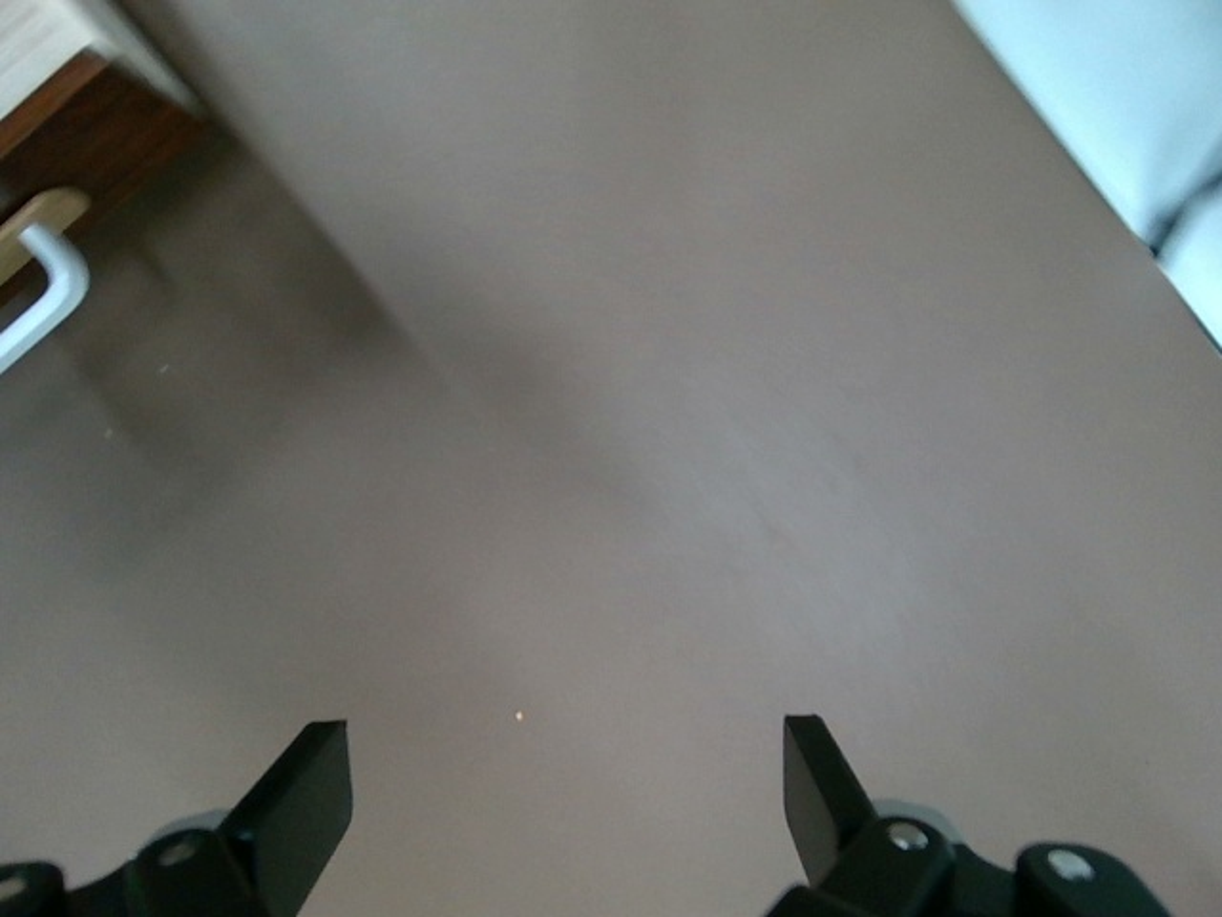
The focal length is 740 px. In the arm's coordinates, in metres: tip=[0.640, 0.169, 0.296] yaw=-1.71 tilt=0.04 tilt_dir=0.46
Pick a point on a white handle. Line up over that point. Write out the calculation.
White handle: at (65, 268)
Going straight down, the gripper lands at: (605, 517)
Error right in the picture ≈ -0.230 m
Error up in the picture ≈ 0.134 m
Picture right, in the arm's axes = (cos(yaw), sin(yaw)) = (cos(-1.71), sin(-1.71)) = (-0.139, -0.990)
Picture up, in the arm's axes = (-sin(yaw), cos(yaw)) = (0.990, -0.139)
Move = error right × picture right + error up × picture up = -0.230 × (-0.139, -0.990) + 0.134 × (0.990, -0.139) = (0.165, 0.209) m
Goal = tip + move = (0.640, 0.169) + (0.165, 0.209) = (0.805, 0.378) m
Length of the move = √(0.165² + 0.209²) = 0.266 m
Lined up to begin with (within 0.02 m)? 0.266 ≥ 0.02, so no
